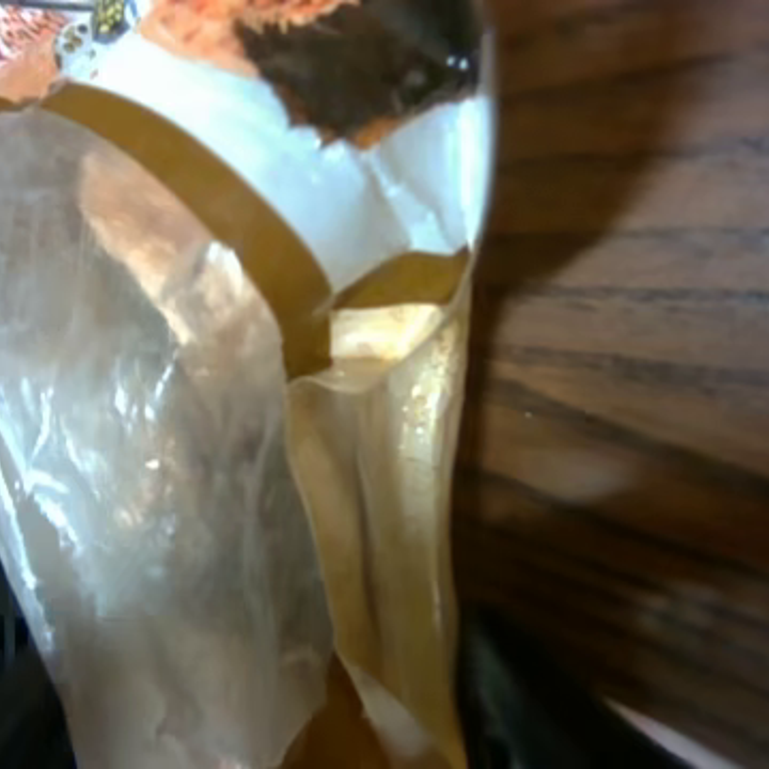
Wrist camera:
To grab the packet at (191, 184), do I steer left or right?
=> left
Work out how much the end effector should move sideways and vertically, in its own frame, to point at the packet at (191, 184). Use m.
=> left: 0.014 m, up: 0.058 m
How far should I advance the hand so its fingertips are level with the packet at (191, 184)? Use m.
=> approximately 0.013 m
